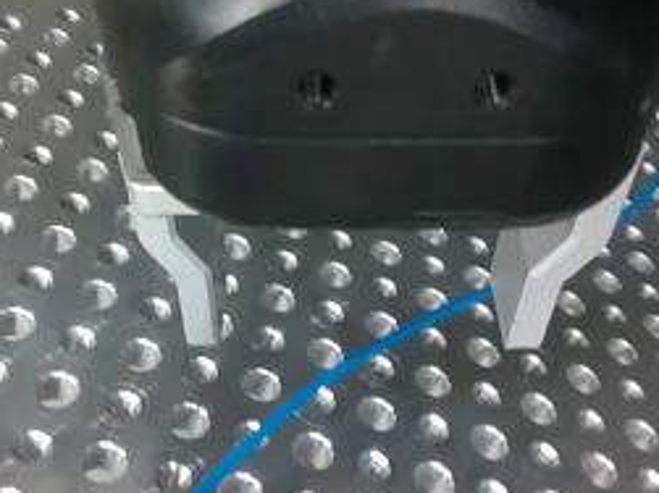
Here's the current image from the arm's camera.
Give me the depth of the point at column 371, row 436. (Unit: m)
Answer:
Its depth is about 0.181 m.
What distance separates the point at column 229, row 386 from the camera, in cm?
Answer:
Depth: 17.9 cm.
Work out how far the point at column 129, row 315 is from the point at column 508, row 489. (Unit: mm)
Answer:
Roughly 96 mm.
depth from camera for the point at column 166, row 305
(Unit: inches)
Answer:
It's 7.5 in away.
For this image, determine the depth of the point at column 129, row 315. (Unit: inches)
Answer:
It's about 7.3 in away.
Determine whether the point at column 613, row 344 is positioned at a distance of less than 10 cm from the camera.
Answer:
no
